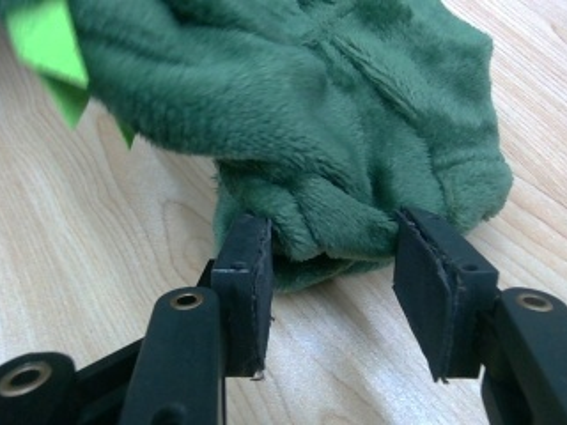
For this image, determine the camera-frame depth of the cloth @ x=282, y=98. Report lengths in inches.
3.4in.
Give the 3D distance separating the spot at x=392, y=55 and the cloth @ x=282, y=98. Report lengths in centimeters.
4.2cm.
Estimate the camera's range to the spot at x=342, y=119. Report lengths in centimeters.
9.9cm.
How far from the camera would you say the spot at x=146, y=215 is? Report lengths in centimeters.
15.3cm.
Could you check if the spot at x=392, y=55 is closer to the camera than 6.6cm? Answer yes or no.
No.
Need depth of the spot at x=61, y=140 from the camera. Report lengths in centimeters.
17.0cm.
